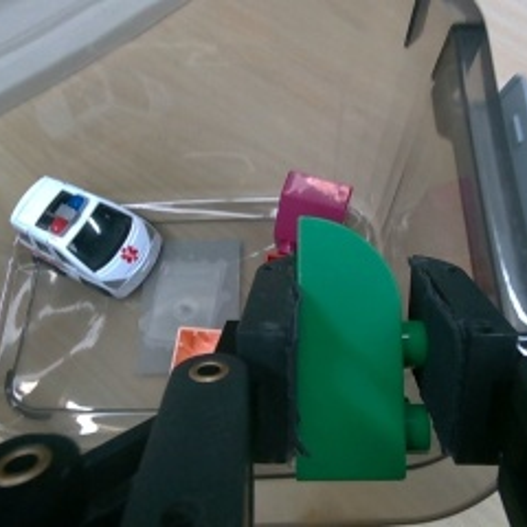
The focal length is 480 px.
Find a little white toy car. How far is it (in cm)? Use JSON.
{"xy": [82, 233], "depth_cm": 21.7}
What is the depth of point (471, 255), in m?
0.115
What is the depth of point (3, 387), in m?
0.231
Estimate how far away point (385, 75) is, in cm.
29.9
